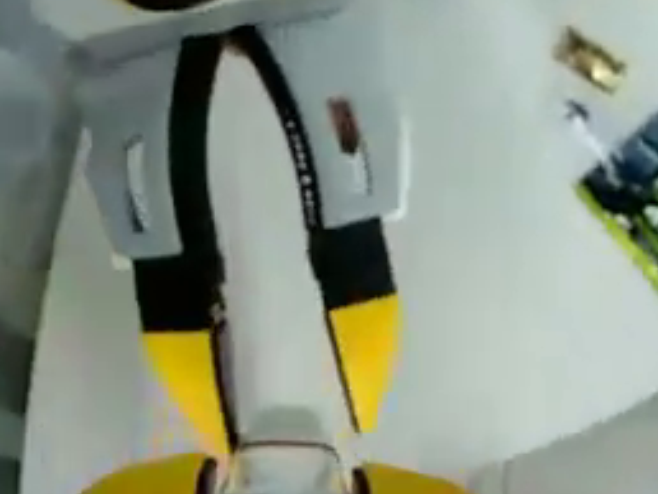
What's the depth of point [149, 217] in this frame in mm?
Approximately 143mm.
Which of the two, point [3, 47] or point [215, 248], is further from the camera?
Point [3, 47].
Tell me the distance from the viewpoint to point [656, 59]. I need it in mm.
Approximately 426mm.
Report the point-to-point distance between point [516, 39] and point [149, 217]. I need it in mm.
Approximately 368mm.
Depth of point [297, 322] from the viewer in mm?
Approximately 269mm.
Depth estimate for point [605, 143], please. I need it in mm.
Approximately 357mm.
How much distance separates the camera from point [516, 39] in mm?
Approximately 402mm.
